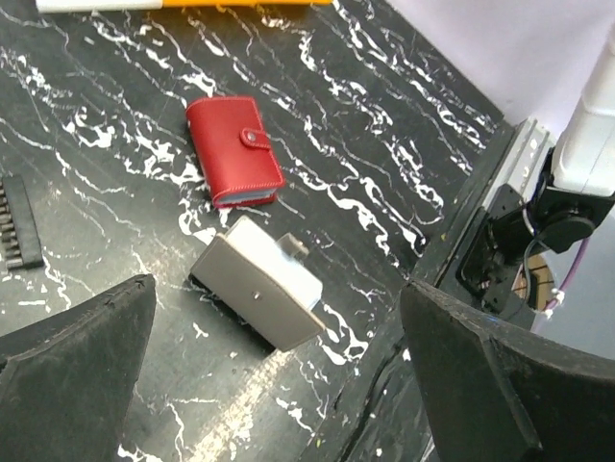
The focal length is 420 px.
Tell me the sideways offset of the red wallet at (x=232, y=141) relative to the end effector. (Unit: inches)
1.8 in left, more or less.
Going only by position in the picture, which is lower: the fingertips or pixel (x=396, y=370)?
Pixel (x=396, y=370) is lower in the picture.
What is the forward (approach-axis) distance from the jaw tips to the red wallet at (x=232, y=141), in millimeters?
The red wallet at (x=232, y=141): 237 mm.
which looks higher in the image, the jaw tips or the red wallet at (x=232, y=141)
The red wallet at (x=232, y=141) is higher in the image.
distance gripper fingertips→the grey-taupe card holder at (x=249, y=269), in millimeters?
approx 157 mm
